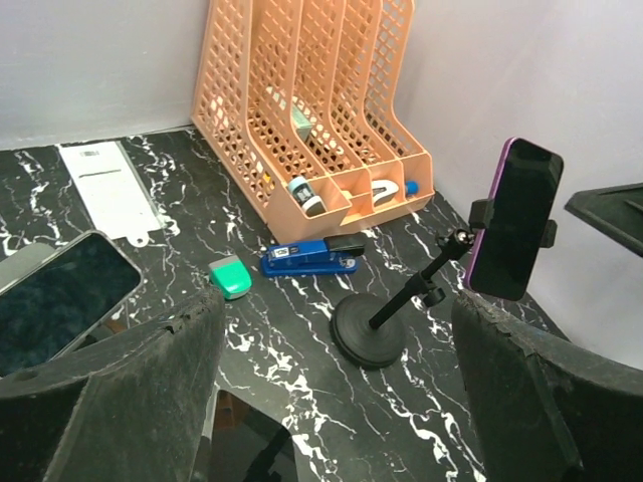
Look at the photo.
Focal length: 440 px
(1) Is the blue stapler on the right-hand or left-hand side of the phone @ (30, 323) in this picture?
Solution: right
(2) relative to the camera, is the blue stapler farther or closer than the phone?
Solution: farther
